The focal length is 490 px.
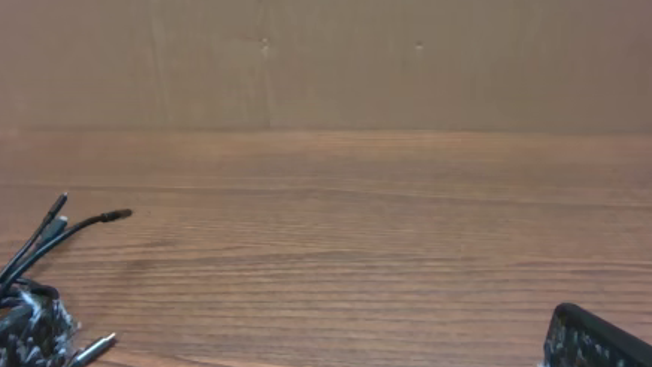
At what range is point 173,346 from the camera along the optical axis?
336 millimetres

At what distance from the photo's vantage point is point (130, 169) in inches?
22.46

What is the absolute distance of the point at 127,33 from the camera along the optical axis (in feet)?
1.99

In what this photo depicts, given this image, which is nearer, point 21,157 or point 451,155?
point 451,155

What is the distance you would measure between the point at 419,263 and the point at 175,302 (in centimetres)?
19.4

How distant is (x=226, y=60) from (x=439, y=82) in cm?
27.0

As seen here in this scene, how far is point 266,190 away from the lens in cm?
51.4

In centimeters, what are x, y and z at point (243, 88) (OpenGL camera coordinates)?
(-10.7, 12.4, -62.4)

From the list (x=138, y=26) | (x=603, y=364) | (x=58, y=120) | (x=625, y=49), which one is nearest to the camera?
(x=603, y=364)

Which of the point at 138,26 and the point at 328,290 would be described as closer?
the point at 328,290

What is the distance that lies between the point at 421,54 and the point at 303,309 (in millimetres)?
353

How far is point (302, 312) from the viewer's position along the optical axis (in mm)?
358

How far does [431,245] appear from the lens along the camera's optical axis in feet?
1.38

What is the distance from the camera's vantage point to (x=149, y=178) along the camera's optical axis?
54.6 cm

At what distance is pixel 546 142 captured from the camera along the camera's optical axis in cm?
57.8

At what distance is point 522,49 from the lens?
22.00 inches

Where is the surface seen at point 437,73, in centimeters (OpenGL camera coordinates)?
(13.6, 13.4, -58.5)

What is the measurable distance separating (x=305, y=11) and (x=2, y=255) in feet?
1.33

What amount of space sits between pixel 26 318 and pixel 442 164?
496mm

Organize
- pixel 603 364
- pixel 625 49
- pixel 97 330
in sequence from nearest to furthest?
1. pixel 603 364
2. pixel 97 330
3. pixel 625 49

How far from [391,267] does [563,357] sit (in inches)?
12.01

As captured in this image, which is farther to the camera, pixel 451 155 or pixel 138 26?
pixel 138 26

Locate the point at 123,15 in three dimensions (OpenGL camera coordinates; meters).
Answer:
(-0.259, 0.214, -0.595)
